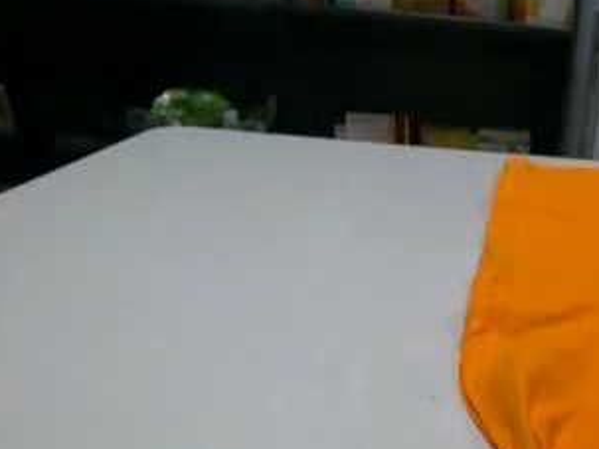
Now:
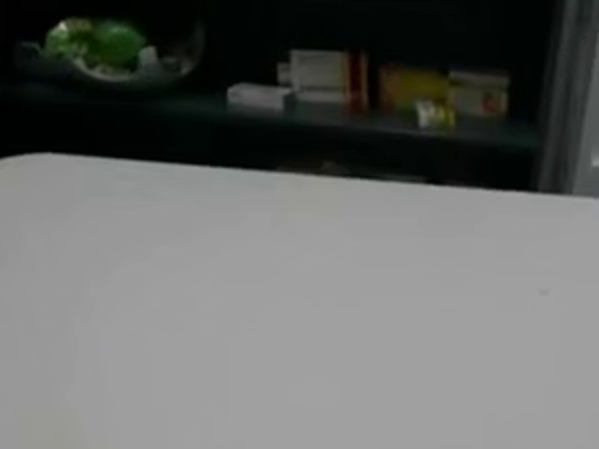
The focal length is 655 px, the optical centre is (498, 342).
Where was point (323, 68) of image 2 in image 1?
[372, 127]
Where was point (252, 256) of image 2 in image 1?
[311, 171]
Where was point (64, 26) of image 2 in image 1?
[166, 95]
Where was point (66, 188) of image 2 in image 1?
[196, 142]
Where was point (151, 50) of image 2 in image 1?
[233, 113]
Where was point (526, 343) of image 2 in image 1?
[475, 208]
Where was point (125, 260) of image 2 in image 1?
[235, 170]
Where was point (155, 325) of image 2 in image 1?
[254, 192]
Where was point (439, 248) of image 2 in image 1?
[431, 173]
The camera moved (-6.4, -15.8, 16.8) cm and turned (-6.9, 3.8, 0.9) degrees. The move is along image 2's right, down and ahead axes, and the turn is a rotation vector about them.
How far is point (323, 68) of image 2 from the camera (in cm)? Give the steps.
Same point in image 1: (372, 127)
Lens distortion: small
Without the rotation = (372, 127) rotated by (6.9, -3.8, -0.9) degrees = (315, 34)
Shift in y = 34 - 68 = -34 px
Pixels from centre = 34 - 342 = -308 px
Depth = (focal length * move down - pixels from centre * move ahead) / shift = (655 * (-15.8) - (-308) * 16.8) / (-34) = (-10349 - (-5174.4)) / (-34) = -5174.6 / (-34) = 152.2 cm
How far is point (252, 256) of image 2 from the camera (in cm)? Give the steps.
Same point in image 1: (311, 171)
Lens distortion: small
Without the rotation = (311, 171) rotated by (6.9, -3.8, -0.9) degrees = (251, 82)
Shift in y = 82 - 256 = -174 px
Pixels from centre = 82 - 342 = -260 px
Depth = (focal length * move down - pixels from centre * move ahead) / shift = (655 * (-15.8) - (-260) * 16.8) / (-174) = (-10349 - (-4368)) / (-174) = -5981 / (-174) = 34.4 cm
